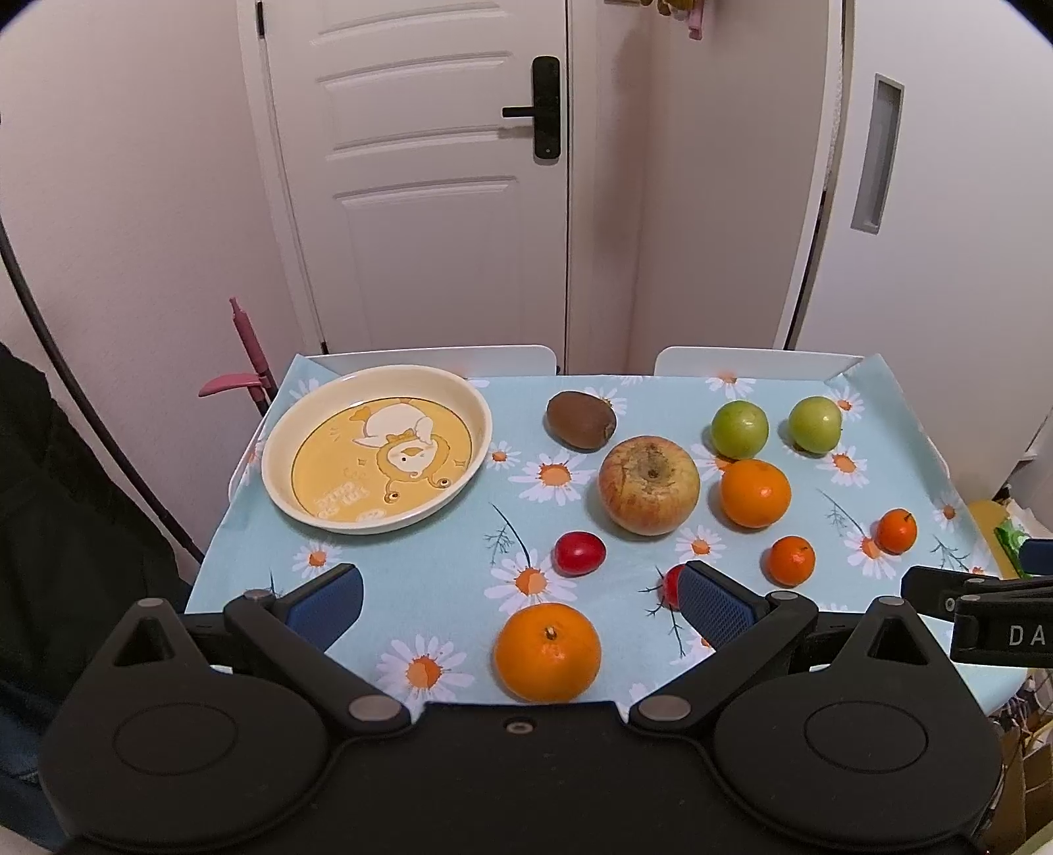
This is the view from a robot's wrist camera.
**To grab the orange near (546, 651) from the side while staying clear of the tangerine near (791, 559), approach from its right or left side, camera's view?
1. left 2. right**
1

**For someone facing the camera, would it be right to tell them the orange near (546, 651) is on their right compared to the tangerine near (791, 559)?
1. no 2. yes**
2

